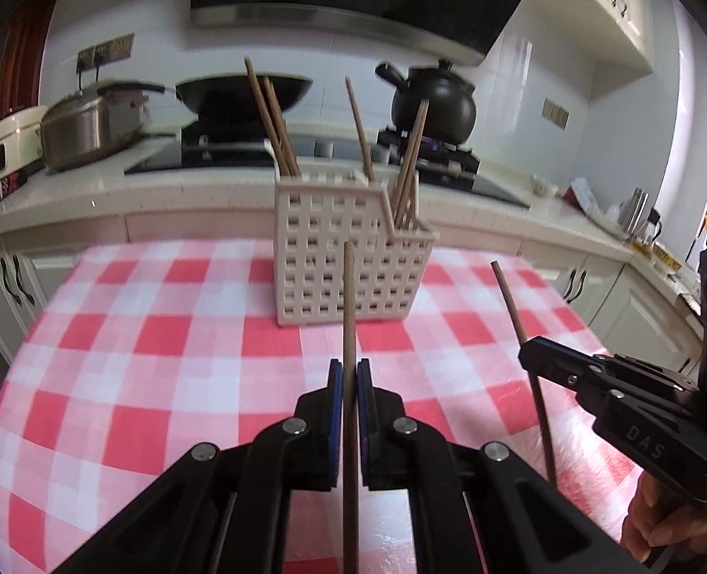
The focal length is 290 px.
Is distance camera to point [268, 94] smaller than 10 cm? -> No
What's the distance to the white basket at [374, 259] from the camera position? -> ~26.1 cm
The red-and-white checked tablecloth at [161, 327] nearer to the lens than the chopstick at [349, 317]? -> No
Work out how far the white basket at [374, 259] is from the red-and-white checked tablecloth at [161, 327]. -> ~22.3 cm
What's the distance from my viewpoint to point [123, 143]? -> ~52.8 cm
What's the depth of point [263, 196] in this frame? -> ~37.0 cm
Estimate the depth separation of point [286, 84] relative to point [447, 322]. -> ~12.2 cm
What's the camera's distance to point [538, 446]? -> ~20.2 cm
